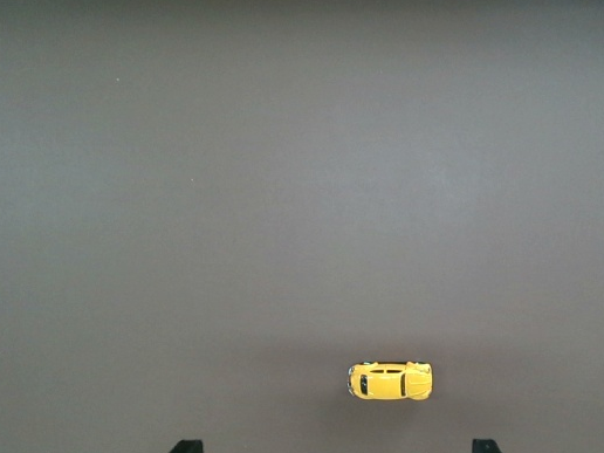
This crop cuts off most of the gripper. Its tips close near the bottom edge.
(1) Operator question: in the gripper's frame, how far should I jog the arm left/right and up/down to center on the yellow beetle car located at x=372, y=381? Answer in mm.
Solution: Move 16 mm to the right and 104 mm down.
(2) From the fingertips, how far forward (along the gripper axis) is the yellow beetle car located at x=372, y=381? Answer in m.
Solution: About 0.401 m along the axis.
